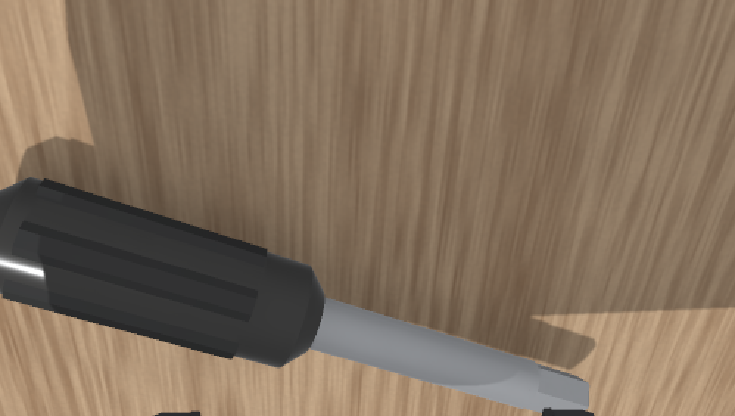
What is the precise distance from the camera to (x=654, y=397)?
0.129 metres

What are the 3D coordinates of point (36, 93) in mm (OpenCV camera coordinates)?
(-42, -14, 93)

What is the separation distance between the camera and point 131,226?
93 mm

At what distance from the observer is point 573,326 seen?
11.9 centimetres

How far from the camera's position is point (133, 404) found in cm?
12.4

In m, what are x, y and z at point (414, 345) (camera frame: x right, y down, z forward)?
(0.007, 0.020, 0.105)

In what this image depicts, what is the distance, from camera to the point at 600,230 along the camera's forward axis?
10.8 cm

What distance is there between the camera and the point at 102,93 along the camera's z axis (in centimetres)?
9.4

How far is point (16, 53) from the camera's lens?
91 mm

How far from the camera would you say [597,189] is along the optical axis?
10.4 cm
